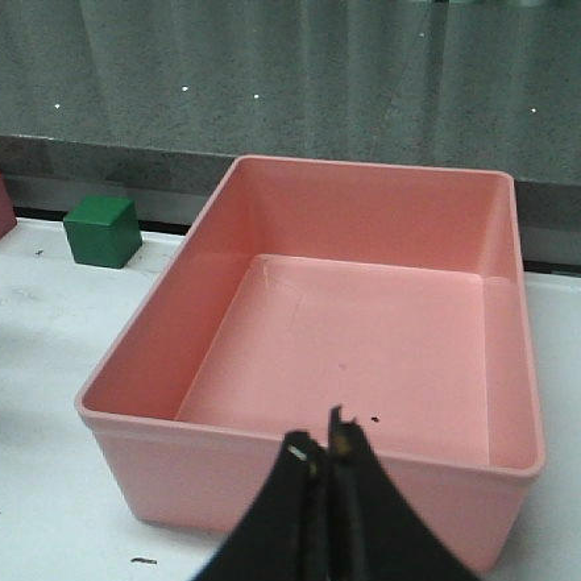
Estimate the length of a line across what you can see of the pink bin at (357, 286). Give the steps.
Real span ≈ 23.5 cm
Opposite edges: (131, 319), (534, 378)
Span in pixels = sqrt((534 - 131)^2 + (378 - 319)^2) = 407 px
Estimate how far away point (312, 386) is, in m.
0.484
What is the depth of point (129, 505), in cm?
38.9
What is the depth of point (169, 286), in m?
0.436
